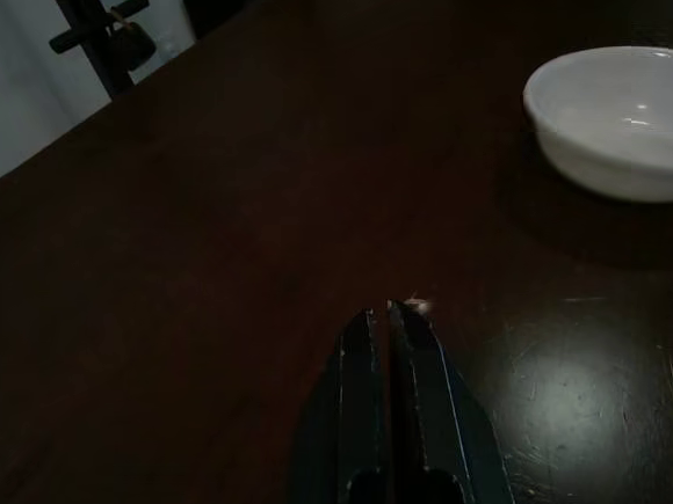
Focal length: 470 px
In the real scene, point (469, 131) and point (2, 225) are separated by 12 in, point to point.
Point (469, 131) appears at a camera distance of 12 in.
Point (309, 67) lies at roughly 16 in from the camera.
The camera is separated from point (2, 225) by 12 in.
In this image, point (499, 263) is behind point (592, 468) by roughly 3 in.
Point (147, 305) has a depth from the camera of 9 in.
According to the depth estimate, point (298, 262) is 10 in from the camera.
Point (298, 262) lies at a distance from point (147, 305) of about 3 in.
